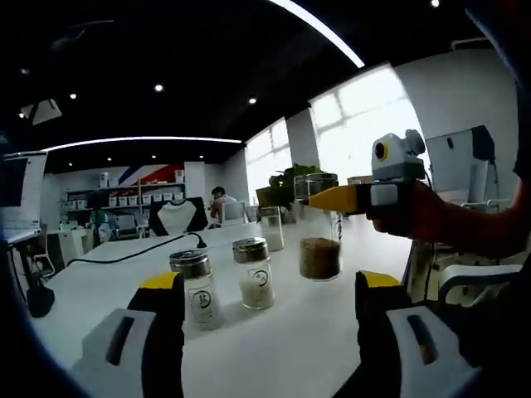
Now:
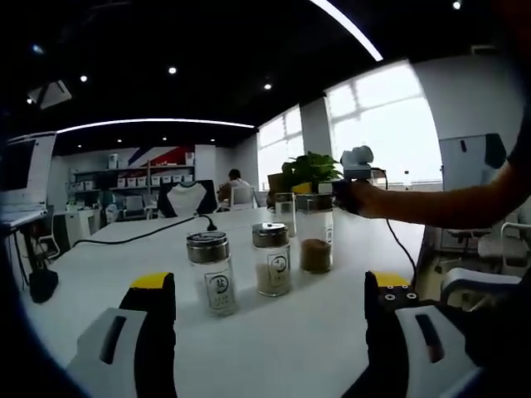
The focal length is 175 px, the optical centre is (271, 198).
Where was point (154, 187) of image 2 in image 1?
[145, 206]
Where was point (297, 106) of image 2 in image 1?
[283, 119]
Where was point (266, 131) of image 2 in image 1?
[254, 145]
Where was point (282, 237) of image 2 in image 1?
[262, 252]
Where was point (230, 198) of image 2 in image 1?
[221, 214]
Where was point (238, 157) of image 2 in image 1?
[227, 173]
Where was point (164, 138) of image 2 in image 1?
[153, 156]
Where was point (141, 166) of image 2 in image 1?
[132, 184]
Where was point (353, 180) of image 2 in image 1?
moved
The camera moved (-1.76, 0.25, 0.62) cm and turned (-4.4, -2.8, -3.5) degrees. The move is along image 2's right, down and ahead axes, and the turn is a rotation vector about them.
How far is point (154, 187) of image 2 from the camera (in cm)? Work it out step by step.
In image 1: (145, 206)
Lens distortion: too large to triangulate
Estimated depth ≈ 404.6 cm
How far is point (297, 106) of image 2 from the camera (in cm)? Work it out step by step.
In image 1: (283, 119)
Lens distortion: too large to triangulate
Estimated depth ≈ 325.1 cm
